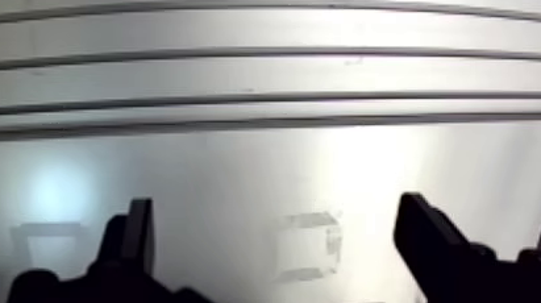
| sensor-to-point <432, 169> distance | 59.6 centimeters |
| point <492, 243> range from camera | 66.7 centimeters |
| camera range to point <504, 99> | 59.0 centimeters |
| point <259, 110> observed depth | 53.5 centimeters |
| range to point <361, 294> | 65.2 centimeters |
